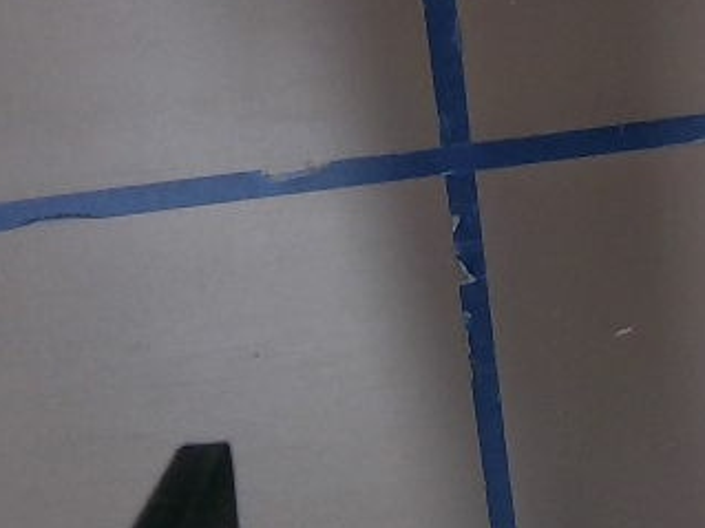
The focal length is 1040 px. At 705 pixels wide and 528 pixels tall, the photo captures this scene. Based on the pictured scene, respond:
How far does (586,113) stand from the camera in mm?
324

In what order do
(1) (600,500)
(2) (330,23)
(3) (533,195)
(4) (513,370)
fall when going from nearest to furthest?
1. (2) (330,23)
2. (3) (533,195)
3. (4) (513,370)
4. (1) (600,500)

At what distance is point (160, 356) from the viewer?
1.217 feet

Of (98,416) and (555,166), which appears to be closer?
(555,166)

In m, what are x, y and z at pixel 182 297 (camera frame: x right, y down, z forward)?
(-0.057, 0.011, 0.360)

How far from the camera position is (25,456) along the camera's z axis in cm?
39.2

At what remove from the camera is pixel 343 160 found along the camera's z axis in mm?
336

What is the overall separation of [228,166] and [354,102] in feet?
0.152

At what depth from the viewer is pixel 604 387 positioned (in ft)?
1.213

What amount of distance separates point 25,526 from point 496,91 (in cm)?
24.0

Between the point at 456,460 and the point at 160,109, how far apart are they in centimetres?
16.6

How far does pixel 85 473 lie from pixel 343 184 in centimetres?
14.9

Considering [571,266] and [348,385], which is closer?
[571,266]

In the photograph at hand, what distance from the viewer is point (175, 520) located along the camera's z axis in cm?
12.5

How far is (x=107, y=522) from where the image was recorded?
1.325 ft

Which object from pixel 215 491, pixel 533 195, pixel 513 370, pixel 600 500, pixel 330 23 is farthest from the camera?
pixel 600 500

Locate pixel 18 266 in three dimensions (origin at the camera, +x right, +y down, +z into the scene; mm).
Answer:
(-110, 0, 358)

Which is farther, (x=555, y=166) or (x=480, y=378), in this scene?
(x=480, y=378)

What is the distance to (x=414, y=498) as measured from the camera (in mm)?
394

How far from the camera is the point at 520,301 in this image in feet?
1.167

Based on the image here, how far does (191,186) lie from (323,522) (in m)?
0.143

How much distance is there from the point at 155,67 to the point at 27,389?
12.9cm

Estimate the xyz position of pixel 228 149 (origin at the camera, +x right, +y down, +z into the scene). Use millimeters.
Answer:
(-39, -37, 336)
